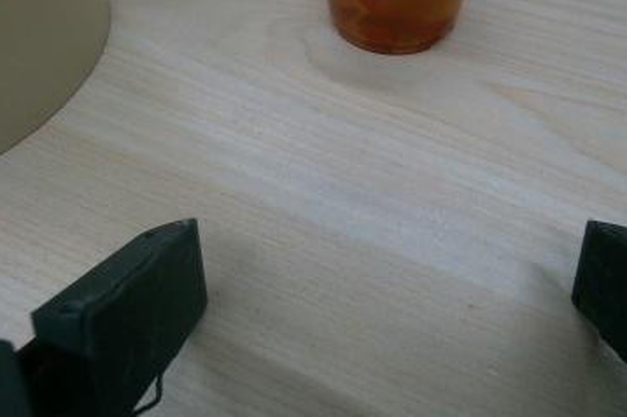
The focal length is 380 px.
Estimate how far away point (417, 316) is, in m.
0.095
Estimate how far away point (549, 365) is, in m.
0.089
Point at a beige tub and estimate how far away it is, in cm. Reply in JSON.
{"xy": [27, 67], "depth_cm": 11.4}
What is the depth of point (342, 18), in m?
0.133
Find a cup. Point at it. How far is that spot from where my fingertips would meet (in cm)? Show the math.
Where the fingertips would meet: at (382, 235), depth ≈ 11.2 cm
Cup: at (394, 21), depth ≈ 12.5 cm
Ahead = object depth − fingertip depth = 12.5 − 11.2 = 1.3 cm
Right of the fingertips ≈ 0.5 cm
Down from the fingertips ≈ -7.0 cm
Distance = √(ahead² + right² + down²) = √(1.3² + 0.5² + (-7.0)²) = 7.1 cm
